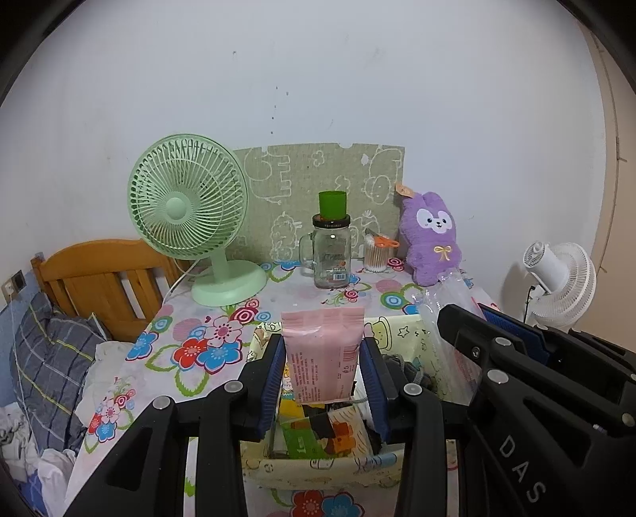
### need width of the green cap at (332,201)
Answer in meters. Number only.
0.049

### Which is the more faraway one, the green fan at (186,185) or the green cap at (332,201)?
green cap

